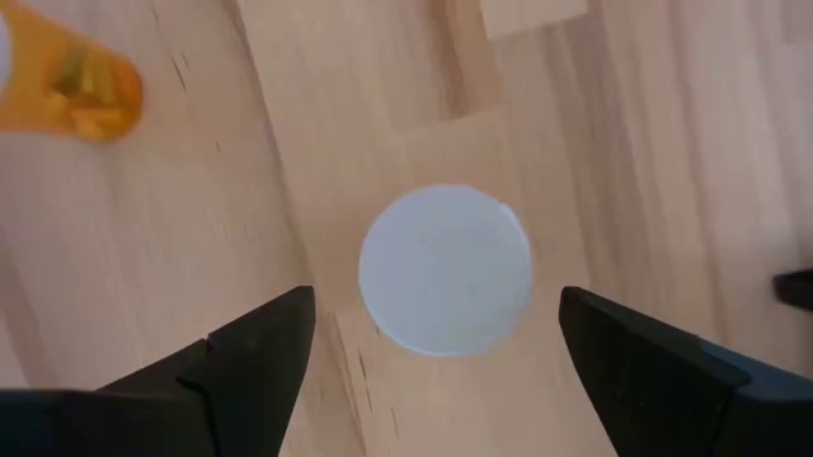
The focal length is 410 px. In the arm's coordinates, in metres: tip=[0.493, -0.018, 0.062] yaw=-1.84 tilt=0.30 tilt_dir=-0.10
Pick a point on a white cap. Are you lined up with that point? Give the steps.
White cap: at (445, 264)
Spot straight below the gripper: (443, 301)
Error right in the picture ≈ 0.000 m
Error up in the picture ≈ 0.010 m
Picture right, in the arm's axes = (cos(yaw), sin(yaw)) = (cos(-1.84), sin(-1.84)) = (-0.266, -0.964)
Picture up, in the arm's axes = (-sin(yaw), cos(yaw)) = (0.964, -0.266)
Move = error right × picture right + error up × picture up = 0.000 × (-0.266, -0.964) + 0.010 × (0.964, -0.266) = (0.010, -0.003) m
Goal = tip + move = (0.493, -0.018) + (0.010, -0.003) = (0.503, -0.021) m
Length of the move = √(0.010² + (-0.003)²) = 0.010 m
Lined up (within 0.02 m)? 0.010 < 0.02, so yes
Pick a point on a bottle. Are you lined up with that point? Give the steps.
Bottle: at (71, 94)
Spot straight below the gripper: (443, 301)
Error right in the picture ≈ -0.126 m
Error up in the picture ≈ 0.064 m
Picture right, in the arm's axes = (cos(yaw), sin(yaw)) = (cos(-1.84), sin(-1.84)) = (-0.266, -0.964)
Picture up, in the arm's axes = (-sin(yaw), cos(yaw)) = (0.964, -0.266)
Move = error right × picture right + error up × picture up = -0.126 × (-0.266, -0.964) + 0.064 × (0.964, -0.266) = (0.095, 0.104) m
Goal = tip + move = (0.493, -0.018) + (0.095, 0.104) = (0.588, 0.086) m
Length of the move = √(0.095² + 0.104²) = 0.141 m
Lined up (within 0.02 m)? 0.141 ≥ 0.02, so no
